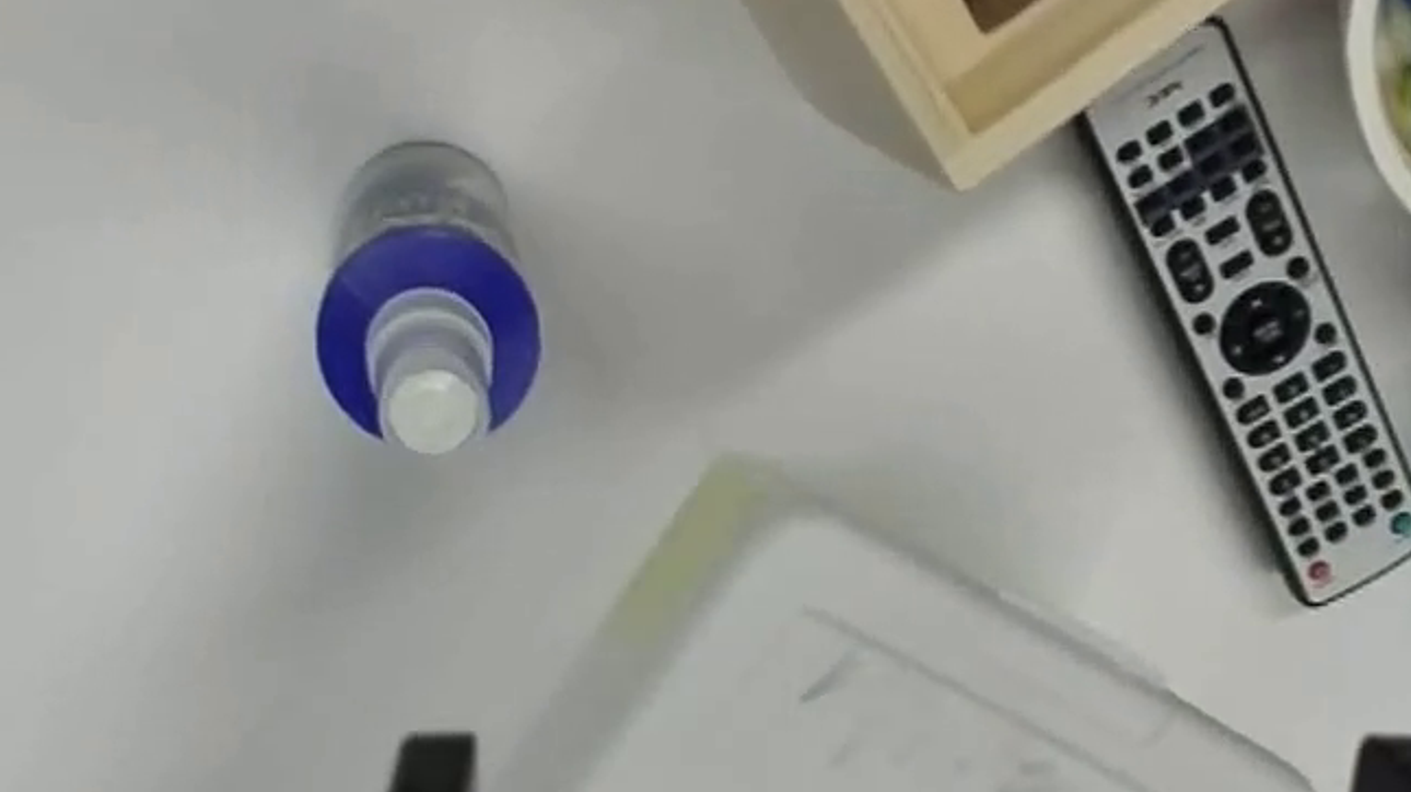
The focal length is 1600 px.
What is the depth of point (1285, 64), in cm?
49.8
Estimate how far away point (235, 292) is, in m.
0.49
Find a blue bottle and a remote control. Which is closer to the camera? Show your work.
Blue bottle: pixel (432, 331), depth ~ 33.6 cm
Remote control: pixel (1180, 134), depth ~ 48.5 cm
Depths: 33.6 < 48.5
Closer: blue bottle
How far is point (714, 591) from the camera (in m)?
0.41
